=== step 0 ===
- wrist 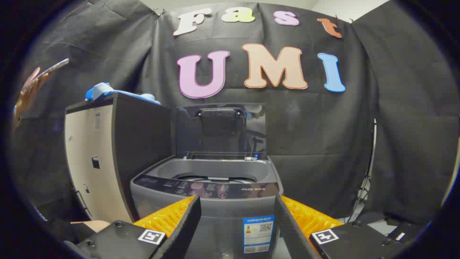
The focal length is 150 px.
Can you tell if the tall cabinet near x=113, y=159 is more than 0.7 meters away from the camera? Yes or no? no
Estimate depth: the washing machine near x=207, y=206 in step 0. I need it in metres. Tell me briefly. The depth is 0.253 meters.
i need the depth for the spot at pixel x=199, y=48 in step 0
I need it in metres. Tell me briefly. About 0.772 meters from the camera.
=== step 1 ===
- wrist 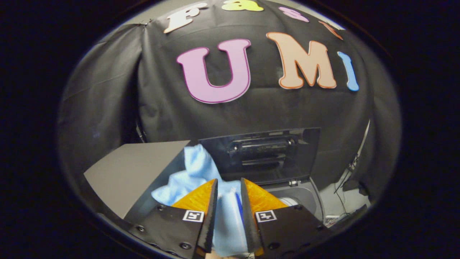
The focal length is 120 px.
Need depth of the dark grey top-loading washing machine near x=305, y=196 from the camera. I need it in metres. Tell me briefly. Roughly 0.277 meters.
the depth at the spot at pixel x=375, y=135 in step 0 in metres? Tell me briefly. 0.688 meters from the camera.
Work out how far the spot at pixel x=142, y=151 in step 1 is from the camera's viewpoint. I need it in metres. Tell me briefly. The depth is 0.281 meters.
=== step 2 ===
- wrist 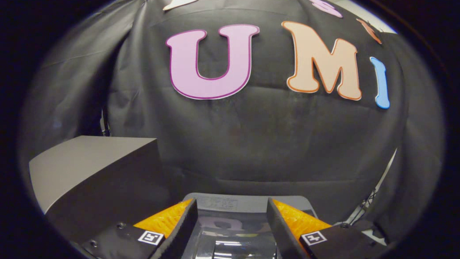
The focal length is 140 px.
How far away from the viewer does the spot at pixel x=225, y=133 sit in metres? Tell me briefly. 0.469 meters or so.
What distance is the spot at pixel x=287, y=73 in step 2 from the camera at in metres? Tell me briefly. Looks like 0.375 meters.
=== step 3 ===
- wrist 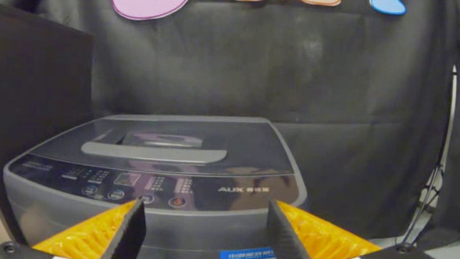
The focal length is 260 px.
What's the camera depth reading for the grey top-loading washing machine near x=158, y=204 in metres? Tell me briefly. It's roughly 0.216 meters from the lens.
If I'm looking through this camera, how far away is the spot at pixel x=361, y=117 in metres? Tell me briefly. Its depth is about 0.695 meters.
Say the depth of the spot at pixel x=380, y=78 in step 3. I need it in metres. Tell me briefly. Maybe 0.667 meters.
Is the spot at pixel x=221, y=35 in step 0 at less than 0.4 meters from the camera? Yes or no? no
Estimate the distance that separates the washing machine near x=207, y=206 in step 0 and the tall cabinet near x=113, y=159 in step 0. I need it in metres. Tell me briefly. About 0.254 meters, straight-line.
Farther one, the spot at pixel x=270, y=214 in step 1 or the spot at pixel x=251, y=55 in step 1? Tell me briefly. The spot at pixel x=251, y=55 in step 1 is the farther one.
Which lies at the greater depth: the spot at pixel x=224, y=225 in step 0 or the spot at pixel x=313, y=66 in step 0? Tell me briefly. The spot at pixel x=313, y=66 in step 0 lies farther out.
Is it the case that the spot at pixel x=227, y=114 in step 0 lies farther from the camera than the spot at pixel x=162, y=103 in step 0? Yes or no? no
